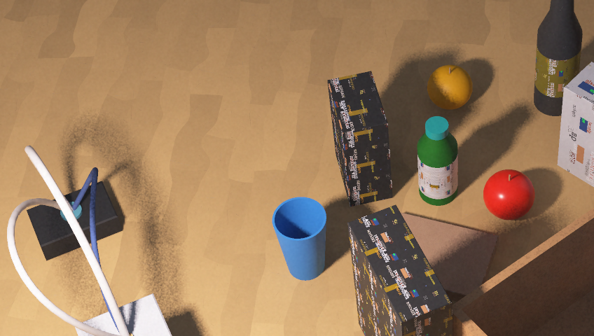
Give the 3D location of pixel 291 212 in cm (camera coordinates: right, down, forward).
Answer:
(-0.7, 5.8, 178.2)

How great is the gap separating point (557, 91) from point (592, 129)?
13.9 centimetres

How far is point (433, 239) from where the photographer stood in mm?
1810

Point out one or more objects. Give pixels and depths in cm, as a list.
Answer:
- cup (301, 225): 180.3 cm

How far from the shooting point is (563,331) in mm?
1725

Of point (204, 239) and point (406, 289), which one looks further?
point (204, 239)

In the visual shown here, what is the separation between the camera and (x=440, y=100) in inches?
76.44

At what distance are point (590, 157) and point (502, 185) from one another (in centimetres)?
12.7

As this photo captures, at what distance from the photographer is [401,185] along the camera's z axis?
189.7cm

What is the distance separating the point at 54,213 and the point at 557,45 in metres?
0.715

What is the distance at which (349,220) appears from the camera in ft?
6.129

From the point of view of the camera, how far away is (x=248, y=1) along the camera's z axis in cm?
215.3

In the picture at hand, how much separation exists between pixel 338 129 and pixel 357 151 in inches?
1.54

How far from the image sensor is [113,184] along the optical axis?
1.947 meters

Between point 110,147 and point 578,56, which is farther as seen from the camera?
point 110,147

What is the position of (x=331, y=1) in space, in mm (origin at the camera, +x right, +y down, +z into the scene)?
(54, -259, 2136)

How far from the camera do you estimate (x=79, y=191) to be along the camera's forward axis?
6.228ft

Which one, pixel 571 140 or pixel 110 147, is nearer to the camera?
pixel 571 140
